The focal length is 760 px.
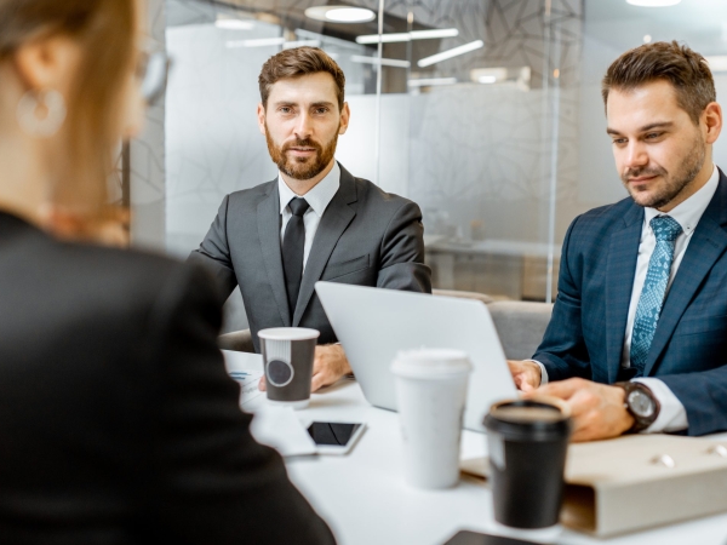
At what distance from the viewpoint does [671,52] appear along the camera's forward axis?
5.85 feet

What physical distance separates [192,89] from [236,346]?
3.32 meters

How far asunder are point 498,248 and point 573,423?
14.4 ft

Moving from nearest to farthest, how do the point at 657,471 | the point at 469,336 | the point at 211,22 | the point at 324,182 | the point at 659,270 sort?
the point at 657,471
the point at 469,336
the point at 659,270
the point at 324,182
the point at 211,22

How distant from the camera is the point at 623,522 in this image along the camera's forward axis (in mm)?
857

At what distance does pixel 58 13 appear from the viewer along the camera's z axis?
527 mm

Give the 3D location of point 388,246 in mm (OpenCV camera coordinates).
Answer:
(75, -78, 2270)

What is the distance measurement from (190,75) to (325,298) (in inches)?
163

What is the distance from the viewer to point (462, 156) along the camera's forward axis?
5257mm

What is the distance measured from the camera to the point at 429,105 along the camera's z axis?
531cm

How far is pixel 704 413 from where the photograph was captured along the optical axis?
1.23 meters

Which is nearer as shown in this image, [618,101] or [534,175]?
[618,101]

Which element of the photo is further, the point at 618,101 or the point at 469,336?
the point at 618,101

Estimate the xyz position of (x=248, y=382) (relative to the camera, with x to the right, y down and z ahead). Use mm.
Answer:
(-245, 235, 1629)

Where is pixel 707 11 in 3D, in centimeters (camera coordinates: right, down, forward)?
(204, -155, 442)

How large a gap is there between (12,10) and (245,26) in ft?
15.8

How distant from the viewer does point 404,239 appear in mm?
2263

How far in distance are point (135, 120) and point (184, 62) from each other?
4658 millimetres

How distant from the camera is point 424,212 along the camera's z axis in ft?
17.6

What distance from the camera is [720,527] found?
2.91 feet

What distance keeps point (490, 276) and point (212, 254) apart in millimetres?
3134

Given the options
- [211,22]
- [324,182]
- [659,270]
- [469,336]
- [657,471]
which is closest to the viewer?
[657,471]

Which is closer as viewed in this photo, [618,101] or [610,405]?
[610,405]
